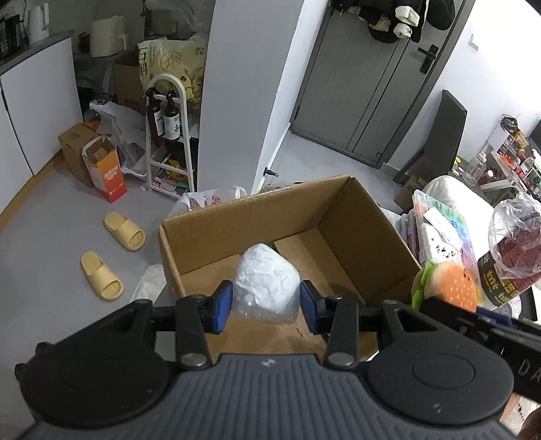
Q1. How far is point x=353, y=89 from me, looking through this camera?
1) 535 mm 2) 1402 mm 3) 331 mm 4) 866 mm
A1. 2) 1402 mm

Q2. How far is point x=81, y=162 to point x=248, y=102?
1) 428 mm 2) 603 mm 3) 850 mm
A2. 3) 850 mm

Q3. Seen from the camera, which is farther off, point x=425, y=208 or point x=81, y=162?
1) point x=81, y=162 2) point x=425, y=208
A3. 1) point x=81, y=162

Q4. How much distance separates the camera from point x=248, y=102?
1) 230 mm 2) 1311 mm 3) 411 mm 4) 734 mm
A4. 4) 734 mm

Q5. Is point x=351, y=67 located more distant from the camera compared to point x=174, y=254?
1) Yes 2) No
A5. 1) Yes

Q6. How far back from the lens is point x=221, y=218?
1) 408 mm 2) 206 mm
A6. 2) 206 mm

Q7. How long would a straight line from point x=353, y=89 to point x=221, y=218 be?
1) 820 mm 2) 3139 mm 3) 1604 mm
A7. 3) 1604 mm

